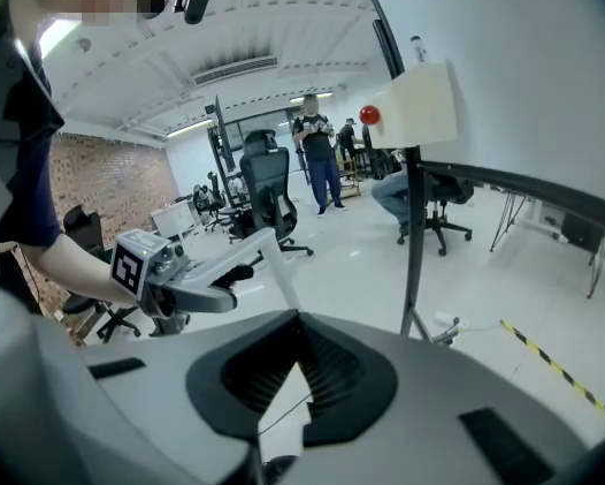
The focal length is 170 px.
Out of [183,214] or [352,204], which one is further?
[183,214]

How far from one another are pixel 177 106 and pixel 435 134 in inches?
162.25

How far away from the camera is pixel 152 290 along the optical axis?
18.1cm

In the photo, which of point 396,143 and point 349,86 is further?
point 349,86

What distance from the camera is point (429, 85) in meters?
0.138

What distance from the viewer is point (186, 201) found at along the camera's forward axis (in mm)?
3916

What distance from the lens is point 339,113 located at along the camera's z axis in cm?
409.1

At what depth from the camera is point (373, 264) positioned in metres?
1.367

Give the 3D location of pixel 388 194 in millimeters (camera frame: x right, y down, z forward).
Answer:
(758, -412, 1403)

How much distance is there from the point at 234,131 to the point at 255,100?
1.018 m

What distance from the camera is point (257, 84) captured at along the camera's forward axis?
2704 mm

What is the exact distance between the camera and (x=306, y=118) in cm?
196.9

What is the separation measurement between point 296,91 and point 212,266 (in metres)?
5.059

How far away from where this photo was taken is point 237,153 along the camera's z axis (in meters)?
4.399

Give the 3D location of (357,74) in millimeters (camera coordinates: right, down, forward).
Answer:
(1381, -4018, 2988)

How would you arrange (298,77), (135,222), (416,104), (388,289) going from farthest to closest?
1. (298,77)
2. (135,222)
3. (388,289)
4. (416,104)

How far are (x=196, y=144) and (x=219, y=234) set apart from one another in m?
2.716
